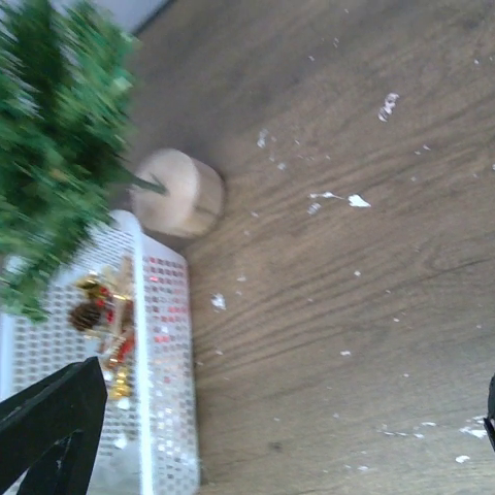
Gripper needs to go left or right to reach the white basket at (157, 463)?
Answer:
Left
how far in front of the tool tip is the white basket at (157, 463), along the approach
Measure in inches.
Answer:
About 7.2 inches
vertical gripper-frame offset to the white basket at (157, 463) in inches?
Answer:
Down by 10.8 inches
